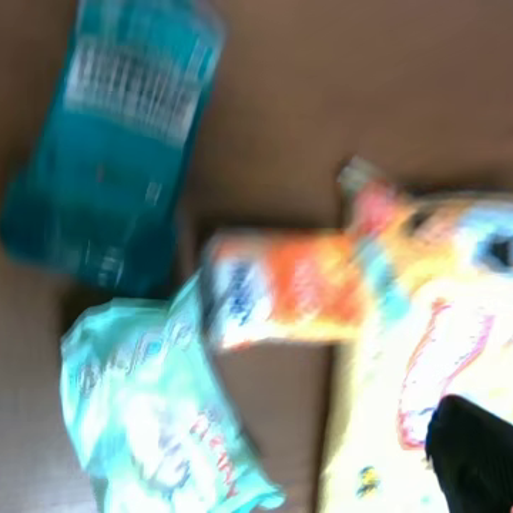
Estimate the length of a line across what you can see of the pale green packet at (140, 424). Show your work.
True size ~ 6.8 cm
Edge pixels: (76, 450), (223, 391)
Size in the image = sqrt((223 - 76)**2 + (450 - 391)**2) = 158 px
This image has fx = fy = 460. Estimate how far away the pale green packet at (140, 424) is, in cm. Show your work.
Distance = focal length * true size / size in the image = 460 * 6.8 / 158 = 19.8 cm
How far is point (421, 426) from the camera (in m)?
0.23
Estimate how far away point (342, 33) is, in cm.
27.5
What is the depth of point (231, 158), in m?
0.25
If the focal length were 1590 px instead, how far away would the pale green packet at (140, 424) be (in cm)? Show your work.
Distance = focal length * true size / size in the image = 1590 * 6.8 / 158 = 68.4 cm
